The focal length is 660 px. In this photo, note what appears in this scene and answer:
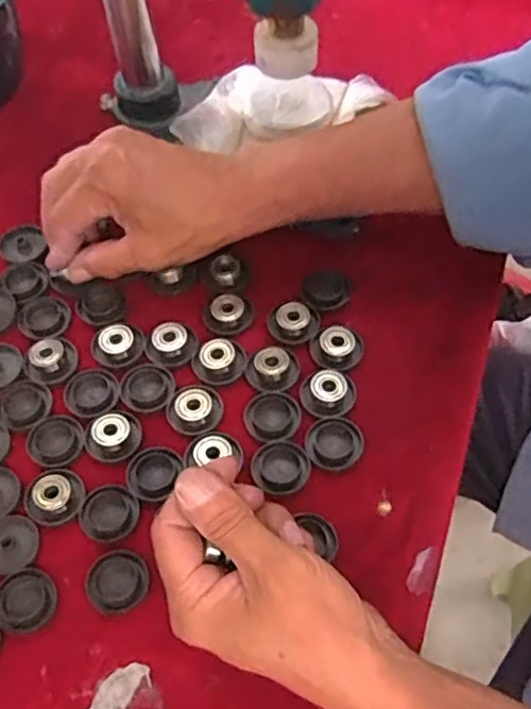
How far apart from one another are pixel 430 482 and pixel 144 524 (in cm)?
16.3

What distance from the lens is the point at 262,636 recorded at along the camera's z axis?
262mm

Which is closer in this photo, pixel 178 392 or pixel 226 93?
pixel 178 392

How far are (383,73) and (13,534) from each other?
51.0 cm

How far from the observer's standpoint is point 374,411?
0.399 m

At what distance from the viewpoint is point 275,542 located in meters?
0.277

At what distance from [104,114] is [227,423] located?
279 mm

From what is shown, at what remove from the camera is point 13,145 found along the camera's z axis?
0.525 metres

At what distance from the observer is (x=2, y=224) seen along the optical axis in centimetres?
49.2

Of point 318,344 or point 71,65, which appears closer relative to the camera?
point 318,344

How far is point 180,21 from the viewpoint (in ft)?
1.980

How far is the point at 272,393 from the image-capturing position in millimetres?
404

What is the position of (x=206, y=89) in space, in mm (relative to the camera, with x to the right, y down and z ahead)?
(-42, -188, 528)

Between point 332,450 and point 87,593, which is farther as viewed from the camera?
point 332,450

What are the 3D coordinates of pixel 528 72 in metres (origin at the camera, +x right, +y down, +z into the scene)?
(0.146, -0.151, 0.395)

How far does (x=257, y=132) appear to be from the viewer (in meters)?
0.475

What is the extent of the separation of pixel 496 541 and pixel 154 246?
2.953ft

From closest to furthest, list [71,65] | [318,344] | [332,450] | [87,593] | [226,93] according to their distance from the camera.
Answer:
[87,593] → [332,450] → [318,344] → [226,93] → [71,65]

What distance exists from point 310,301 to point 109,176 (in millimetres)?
141

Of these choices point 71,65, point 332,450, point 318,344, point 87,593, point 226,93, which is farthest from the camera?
point 71,65

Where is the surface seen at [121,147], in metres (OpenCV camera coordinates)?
(-0.081, -0.113, 0.404)

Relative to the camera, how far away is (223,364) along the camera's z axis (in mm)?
410

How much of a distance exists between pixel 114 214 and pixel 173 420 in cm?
12.5
